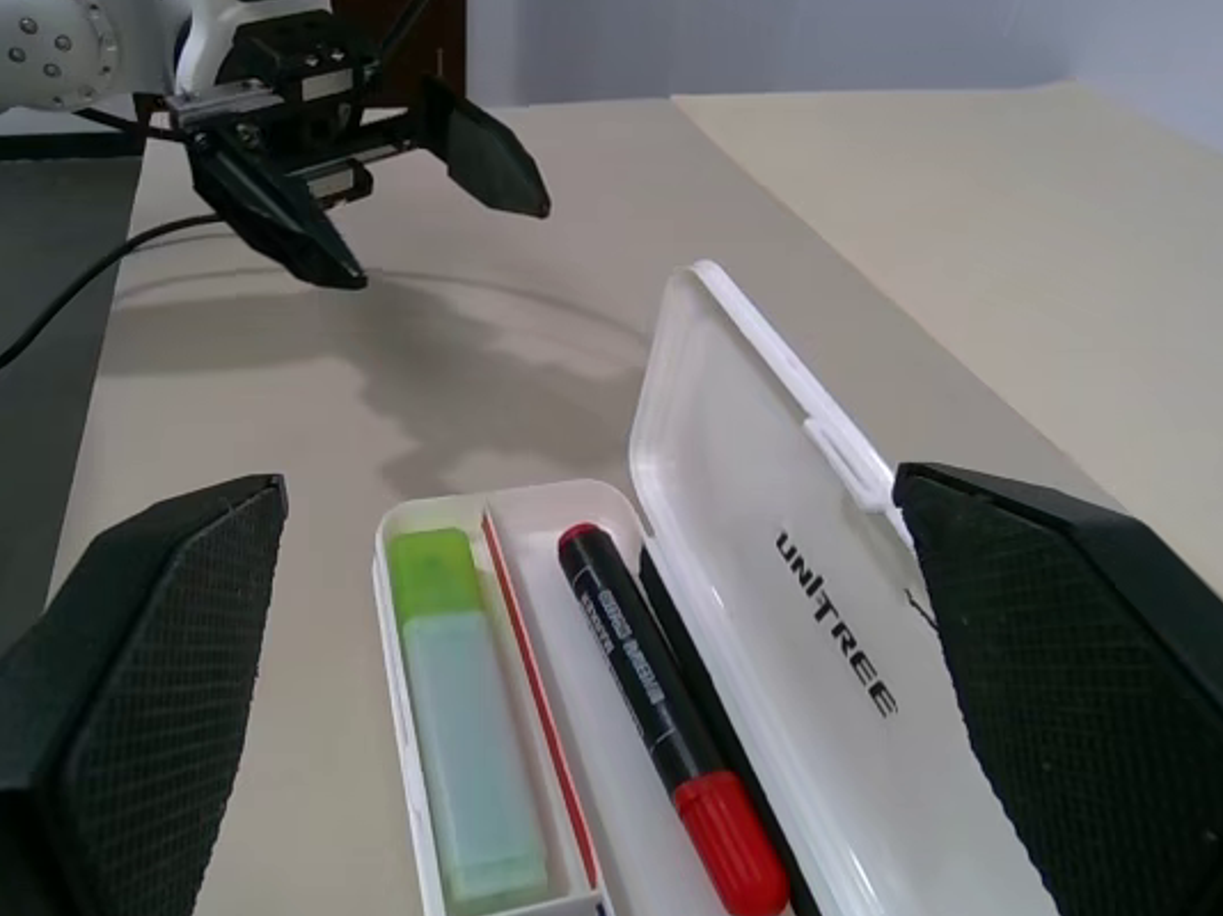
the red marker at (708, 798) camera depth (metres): 0.216
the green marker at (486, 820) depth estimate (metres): 0.218
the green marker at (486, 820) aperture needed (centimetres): 2.5
